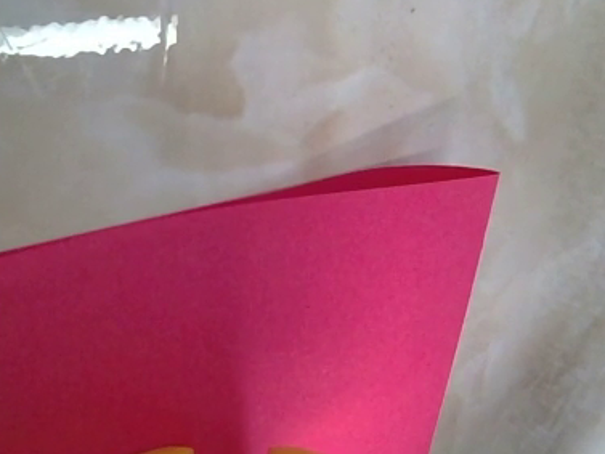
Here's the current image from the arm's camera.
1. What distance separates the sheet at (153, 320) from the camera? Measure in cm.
Along the camera's viewing axis, the sheet at (153, 320) is 7.7 cm out.
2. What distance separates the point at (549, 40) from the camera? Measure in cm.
Along the camera's viewing axis, the point at (549, 40) is 12.3 cm out.
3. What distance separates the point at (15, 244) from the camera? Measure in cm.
Along the camera's viewing axis, the point at (15, 244) is 6.2 cm out.
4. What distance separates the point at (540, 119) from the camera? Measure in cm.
Along the camera's viewing axis, the point at (540, 119) is 12.9 cm out.
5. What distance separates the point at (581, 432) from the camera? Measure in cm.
Along the camera's viewing axis, the point at (581, 432) is 21.1 cm out.
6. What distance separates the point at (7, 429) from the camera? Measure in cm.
Along the camera's viewing axis, the point at (7, 429) is 6.7 cm out.
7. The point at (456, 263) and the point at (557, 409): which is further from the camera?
Comparing the point at (456, 263) with the point at (557, 409), the object at greater depth is the point at (557, 409).
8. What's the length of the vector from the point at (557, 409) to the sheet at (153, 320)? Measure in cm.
The Euclidean distance from the point at (557, 409) to the sheet at (153, 320) measures 15.0 cm.
